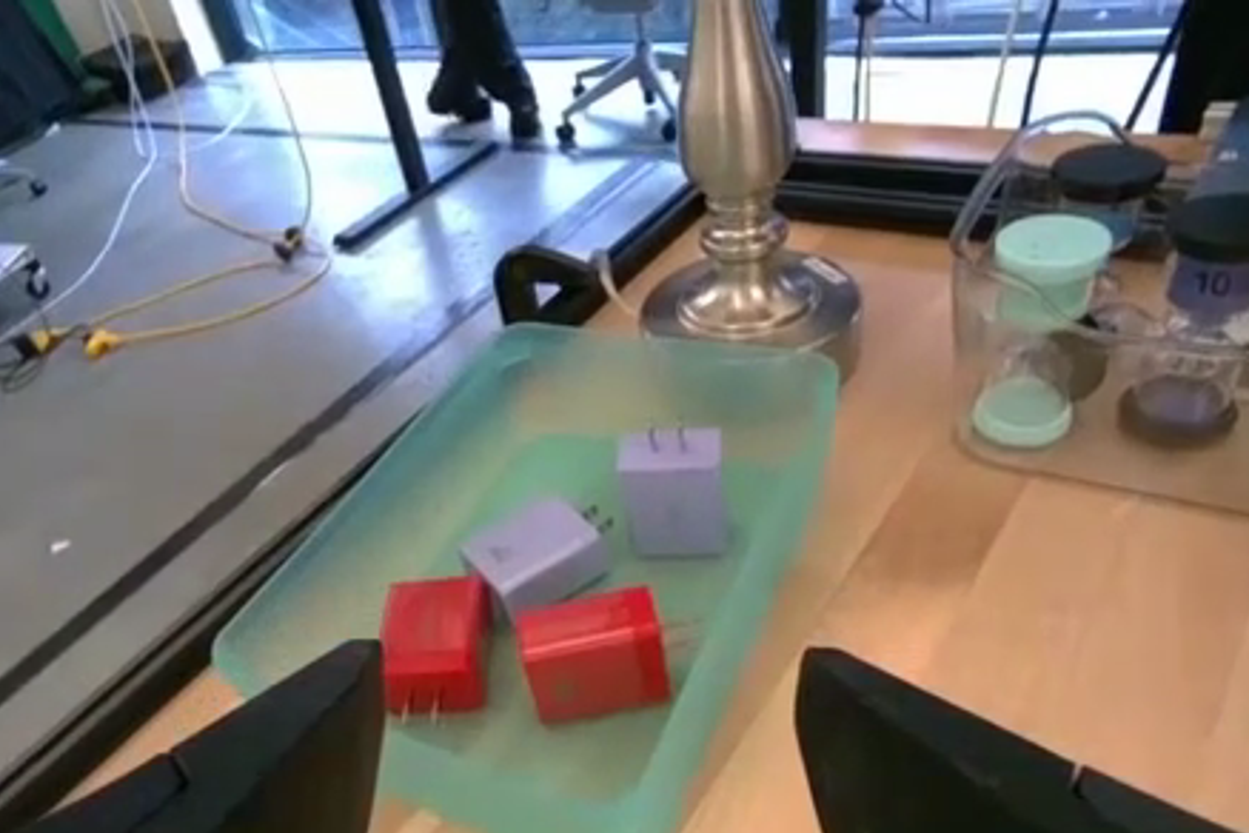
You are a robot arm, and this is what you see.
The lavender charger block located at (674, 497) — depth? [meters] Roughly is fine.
0.42m.
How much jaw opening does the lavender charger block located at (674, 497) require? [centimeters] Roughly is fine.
4cm.
